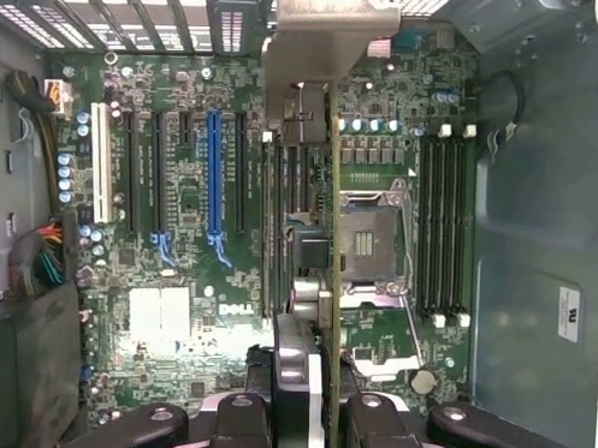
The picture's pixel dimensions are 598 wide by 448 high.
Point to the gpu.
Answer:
(311, 249)

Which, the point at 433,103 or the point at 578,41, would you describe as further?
the point at 433,103

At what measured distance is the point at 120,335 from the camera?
1.158ft

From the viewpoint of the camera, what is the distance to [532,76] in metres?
0.309

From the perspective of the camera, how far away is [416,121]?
0.373m

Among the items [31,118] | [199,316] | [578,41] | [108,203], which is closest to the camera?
[578,41]

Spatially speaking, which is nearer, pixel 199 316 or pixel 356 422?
pixel 356 422

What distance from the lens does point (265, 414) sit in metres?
0.105

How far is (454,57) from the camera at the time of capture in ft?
1.224

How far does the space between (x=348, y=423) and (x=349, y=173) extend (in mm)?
278

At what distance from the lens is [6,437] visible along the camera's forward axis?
0.762ft

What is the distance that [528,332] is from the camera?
0.318 meters

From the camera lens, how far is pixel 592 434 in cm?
25.3

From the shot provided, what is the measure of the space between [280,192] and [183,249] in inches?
3.35

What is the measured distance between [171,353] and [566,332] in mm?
266

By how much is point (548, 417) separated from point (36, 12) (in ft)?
1.243

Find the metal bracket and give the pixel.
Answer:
(311, 28)

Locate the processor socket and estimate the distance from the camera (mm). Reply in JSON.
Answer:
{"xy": [372, 244], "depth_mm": 374}

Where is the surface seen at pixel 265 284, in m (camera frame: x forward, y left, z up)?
(0.362, 0.026, -0.046)

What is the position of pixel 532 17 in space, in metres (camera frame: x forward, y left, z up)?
(0.259, -0.126, 0.112)
